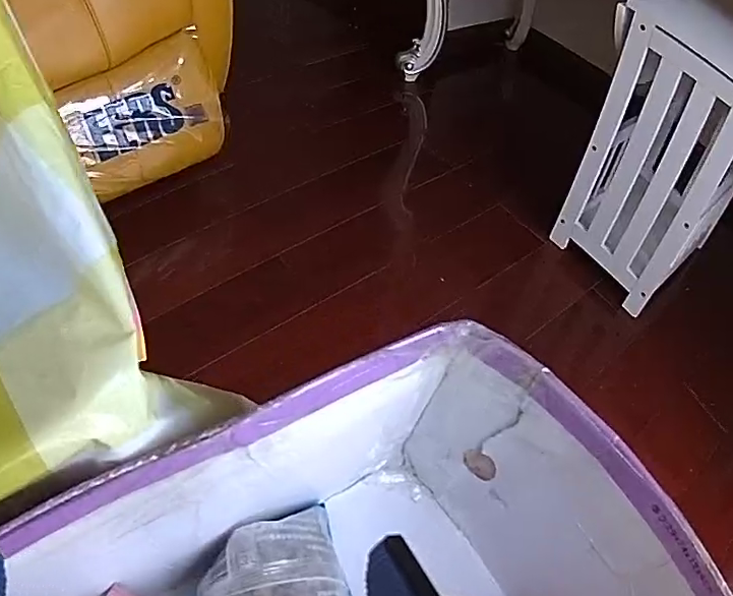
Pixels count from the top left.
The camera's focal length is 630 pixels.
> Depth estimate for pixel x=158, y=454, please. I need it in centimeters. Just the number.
17.9
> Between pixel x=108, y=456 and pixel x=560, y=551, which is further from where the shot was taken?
pixel x=560, y=551
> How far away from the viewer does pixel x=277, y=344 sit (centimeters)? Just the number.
91.7
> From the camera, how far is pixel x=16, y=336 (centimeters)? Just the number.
16.9
